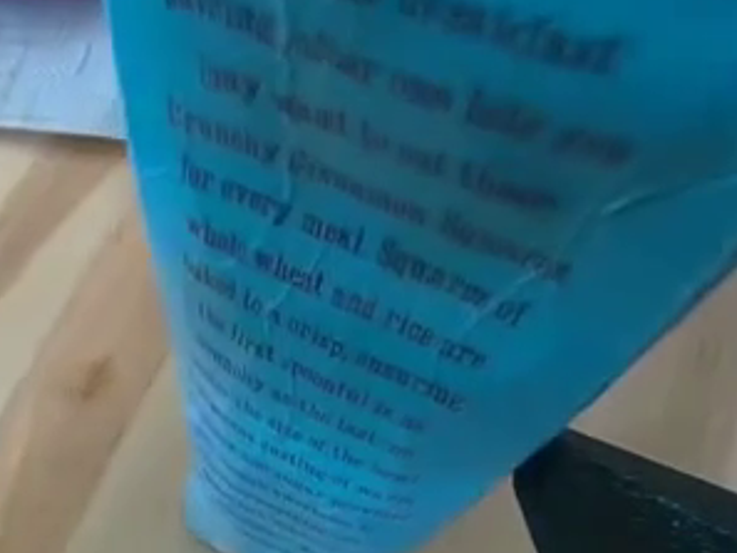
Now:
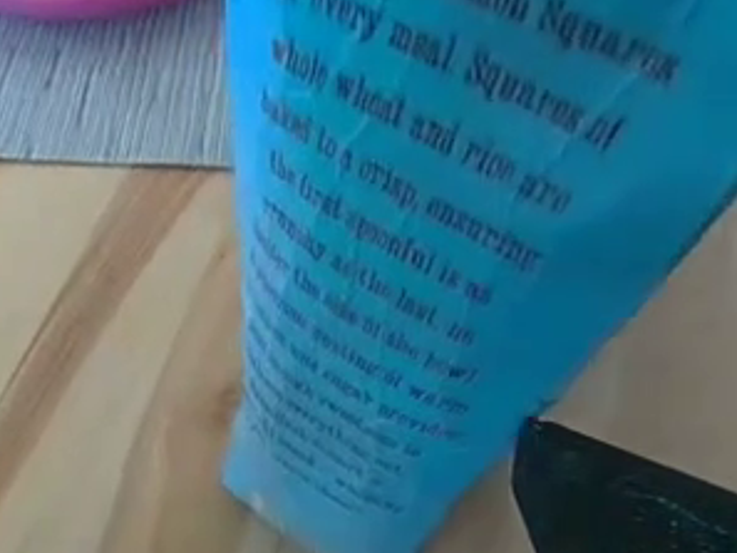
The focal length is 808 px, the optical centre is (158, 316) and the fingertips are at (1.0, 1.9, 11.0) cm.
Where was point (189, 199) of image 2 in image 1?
[96, 184]
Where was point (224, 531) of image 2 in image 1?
[73, 497]
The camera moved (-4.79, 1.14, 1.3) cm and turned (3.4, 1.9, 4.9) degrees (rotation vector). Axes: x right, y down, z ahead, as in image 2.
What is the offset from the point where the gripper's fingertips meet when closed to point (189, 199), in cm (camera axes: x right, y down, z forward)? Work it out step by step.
Same point in image 1: (96, 184)
Lens distortion: small
With the camera's turn undone = (96, 184) rotated by (-3.4, -1.9, -4.9) degrees = (61, 239)
Disparity in x = 61 − 189 = -128 px
Pixels from centre = 61 − 158 = -97 px
Depth = (focal length × move right − pixels from centre × move ahead) / disparity = (808 × (-4.79) − (-97) × 1.3) / (-128) = (-3870.32 − (-126.1)) / (-128) = -3744.22 / (-128) = 29.3 cm
Right of the camera = (x − centre x) × depth / focal length = (189 − 158) × 29.3 / 808 = 1.1 cm
Down from the camera = (y − centre y) × depth / focal length = (199 − 316) × 29.3 / 808 = -4.2 cm
Offset = (right, down, depth) − fingertips = (1.1, -4.2, 29.3) − (1.0, 1.9, 11.0) = (0.1, -6.1, 18.3) cm
Would the fingertips close on that exact spot? no
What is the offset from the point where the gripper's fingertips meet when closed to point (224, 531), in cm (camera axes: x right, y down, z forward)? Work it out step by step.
Same point in image 1: (73, 497)
Lens distortion: small
With the camera's turn undone = (73, 497) rotated by (-3.4, -1.9, -4.9) degrees = (62, 557)
Disparity in x = 62 − 224 = -162 px
Pixels from centre = 62 − 158 = -96 px
Depth = (focal length × move right − pixels from centre × move ahead) / disparity = (808 × (-4.79) − (-96) × 1.3) / (-162) = (-3870.32 − (-124.8)) / (-162) = -3745.52 / (-162) = 23.1 cm
Right of the camera = (x − centre x) × depth / focal length = (224 − 158) × 23.1 / 808 = 1.9 cm
Down from the camera = (y − centre y) × depth / focal length = (531 − 316) × 23.1 / 808 = 6.1 cm
Offset = (right, down, depth) − fingertips = (1.9, 6.1, 23.1) − (1.0, 1.9, 11.0) = (0.9, 4.2, 12.1) cm
Would the fingertips close on that exact spot? no
